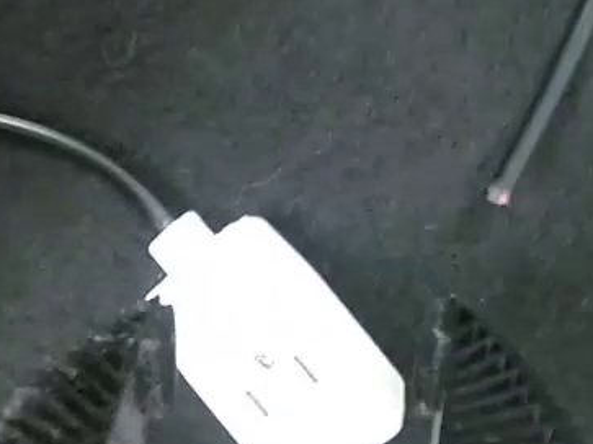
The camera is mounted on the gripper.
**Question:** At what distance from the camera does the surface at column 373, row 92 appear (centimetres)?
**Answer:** About 15 cm

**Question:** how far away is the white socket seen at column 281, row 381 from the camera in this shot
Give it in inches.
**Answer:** About 6 in

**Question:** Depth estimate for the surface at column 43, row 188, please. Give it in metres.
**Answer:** About 0.15 m

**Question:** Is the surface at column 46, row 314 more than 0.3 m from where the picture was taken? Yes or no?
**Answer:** No

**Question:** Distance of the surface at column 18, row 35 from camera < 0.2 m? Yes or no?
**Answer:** Yes

